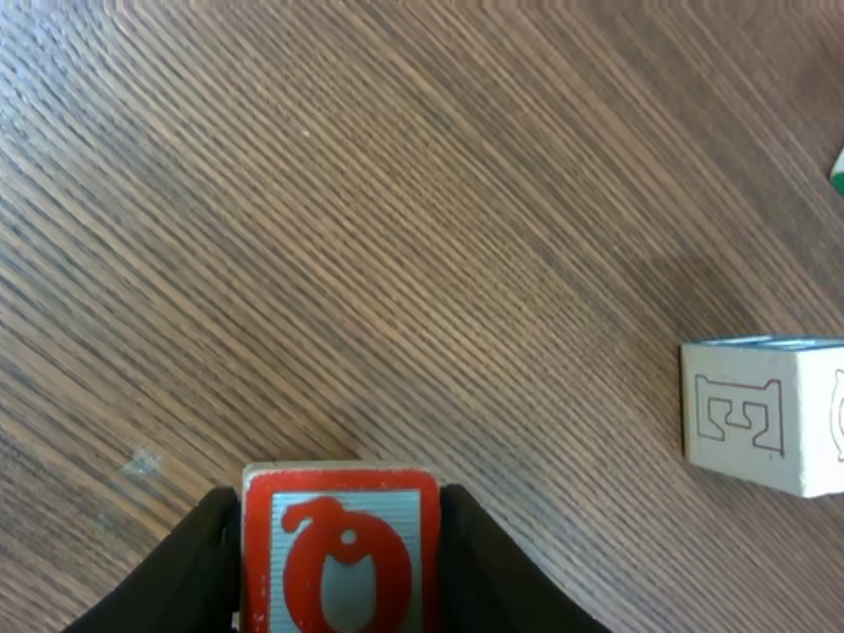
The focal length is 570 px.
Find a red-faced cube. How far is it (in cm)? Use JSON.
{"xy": [341, 517], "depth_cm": 8.0}
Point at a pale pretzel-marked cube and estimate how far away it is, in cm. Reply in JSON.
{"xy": [790, 398], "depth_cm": 11.7}
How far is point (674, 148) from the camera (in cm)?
14.5
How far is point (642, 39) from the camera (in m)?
0.142
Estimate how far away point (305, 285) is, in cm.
11.9
